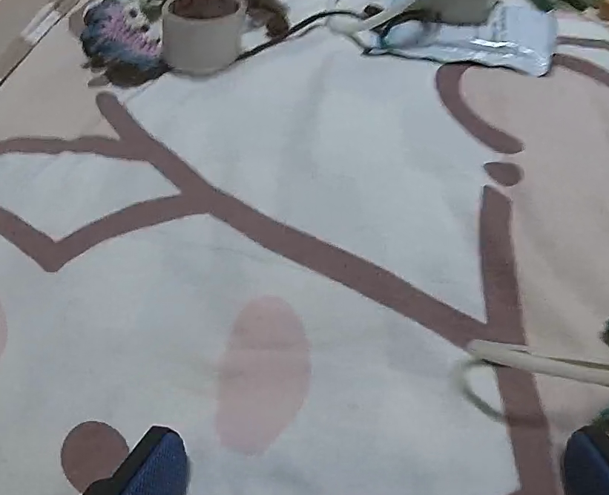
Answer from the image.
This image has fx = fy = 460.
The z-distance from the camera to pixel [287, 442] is 114mm.
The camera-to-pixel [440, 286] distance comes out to 133mm.
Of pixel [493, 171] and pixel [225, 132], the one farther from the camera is pixel [225, 132].
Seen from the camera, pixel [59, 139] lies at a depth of 200mm.
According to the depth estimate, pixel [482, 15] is 204mm from the camera.
